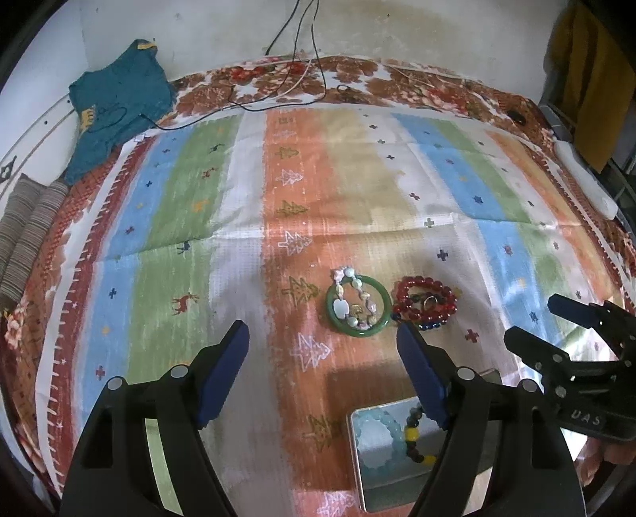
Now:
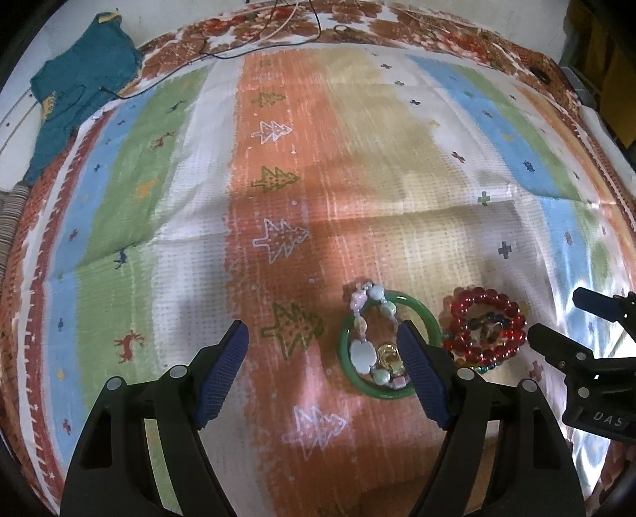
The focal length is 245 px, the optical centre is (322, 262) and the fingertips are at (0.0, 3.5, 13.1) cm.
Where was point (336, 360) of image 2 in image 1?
[325, 310]
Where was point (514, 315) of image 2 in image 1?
[447, 295]
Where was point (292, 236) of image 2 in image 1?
[301, 242]
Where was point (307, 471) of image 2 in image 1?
[303, 380]
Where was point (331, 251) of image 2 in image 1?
[324, 250]
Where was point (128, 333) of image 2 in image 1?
[185, 294]
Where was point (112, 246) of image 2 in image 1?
[173, 240]
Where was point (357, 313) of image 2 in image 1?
[338, 283]
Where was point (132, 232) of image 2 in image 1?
[191, 232]
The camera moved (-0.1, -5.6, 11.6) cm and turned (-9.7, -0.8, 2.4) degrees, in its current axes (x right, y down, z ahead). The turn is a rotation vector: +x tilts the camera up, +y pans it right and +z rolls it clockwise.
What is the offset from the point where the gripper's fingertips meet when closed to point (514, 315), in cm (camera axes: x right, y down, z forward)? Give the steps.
Match in image 1: (447, 295)
Lens distortion: too large to triangulate
Depth by eye ~ 14.9 cm
Right of the camera ~ 15.5 cm
Down from the camera ~ 4.3 cm
Offset = (right, down, depth) - fingertips = (15.5, 4.3, 14.9) - (0.0, 3.5, 13.1) = (15.5, 0.8, 1.8) cm
Between the fingers? no
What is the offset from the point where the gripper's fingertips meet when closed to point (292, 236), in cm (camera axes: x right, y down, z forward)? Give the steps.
Match in image 1: (301, 242)
Lens distortion: small
Without the rotation = (301, 242) rotated by (9.7, 0.8, -2.4) degrees = (302, 200)
Disparity in y = 200 - 236 = -36 px
Pixels from centre = 200 - 262 = -62 px
Depth = (focal length * move down - pixels from centre * move ahead) / disparity = (245 * (-5.6) - (-62) * 11.6) / (-36) = (-1372 - (-719.2)) / (-36) = -652.8 / (-36) = 18.1 cm
Right of the camera = (x - centre x) * depth / focal length = (292 - 322) * 18.1 / 245 = -2.2 cm
Down from the camera = (y - centre y) * depth / focal length = (236 - 262) * 18.1 / 245 = -1.9 cm
Offset = (right, down, depth) - fingertips = (-2.2, -1.9, 18.1) - (0.0, 3.5, 13.1) = (-2.2, -5.4, 5.0) cm
Between the fingers? no
